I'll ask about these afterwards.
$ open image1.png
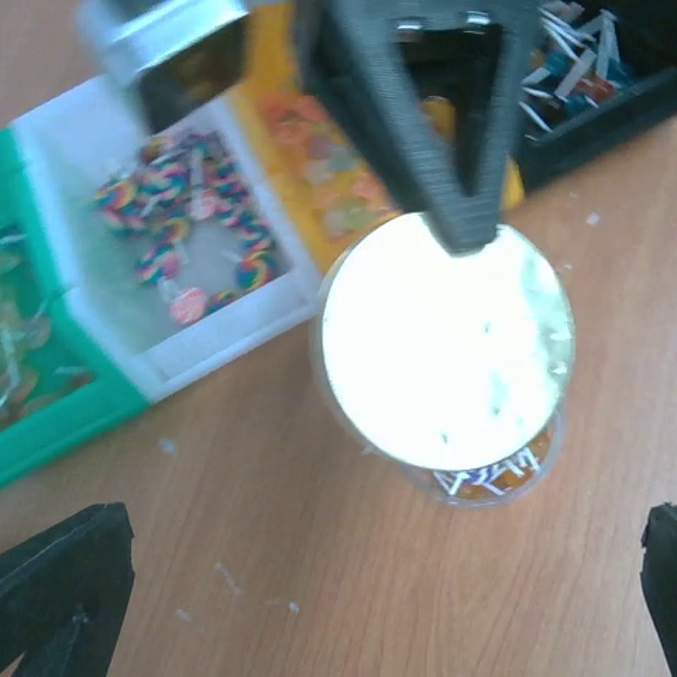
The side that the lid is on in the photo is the right.
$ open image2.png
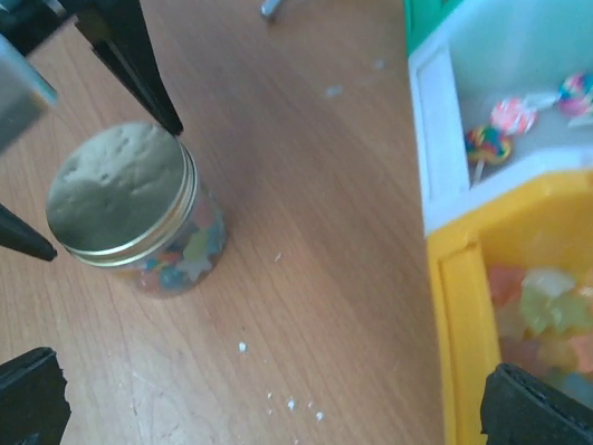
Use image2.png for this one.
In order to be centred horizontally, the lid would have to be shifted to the right.
